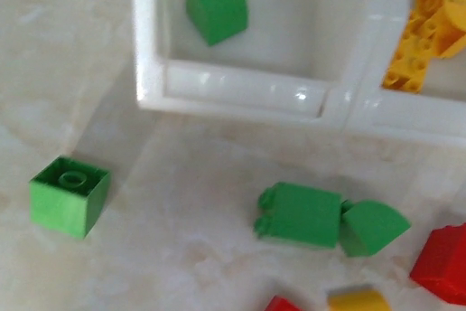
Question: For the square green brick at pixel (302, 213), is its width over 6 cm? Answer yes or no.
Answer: no

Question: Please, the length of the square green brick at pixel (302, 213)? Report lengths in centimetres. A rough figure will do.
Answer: End to end, the square green brick at pixel (302, 213) spans about 5 cm.

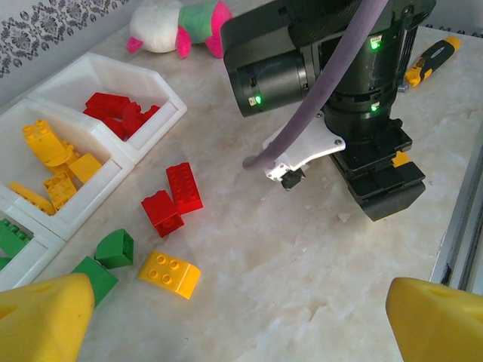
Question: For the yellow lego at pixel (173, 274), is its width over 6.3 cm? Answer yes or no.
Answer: no

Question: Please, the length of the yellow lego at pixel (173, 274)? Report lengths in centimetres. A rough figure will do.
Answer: End to end, the yellow lego at pixel (173, 274) spans about 6 cm.

